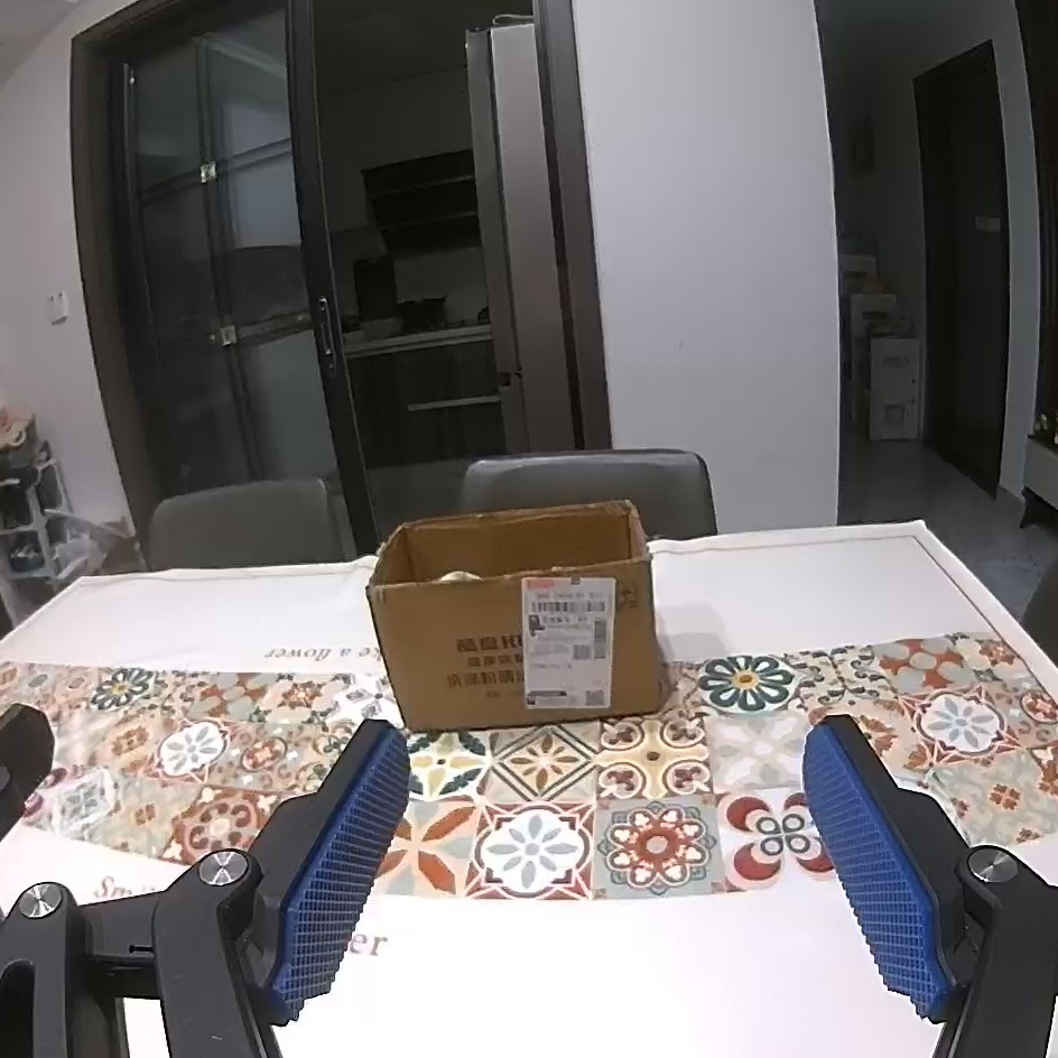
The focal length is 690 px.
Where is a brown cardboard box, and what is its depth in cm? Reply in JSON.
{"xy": [454, 638], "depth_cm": 55.3}
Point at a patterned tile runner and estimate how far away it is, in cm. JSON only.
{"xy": [174, 763], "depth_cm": 55.5}
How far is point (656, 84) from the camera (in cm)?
135.9
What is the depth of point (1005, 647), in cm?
62.0
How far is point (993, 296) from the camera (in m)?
2.581
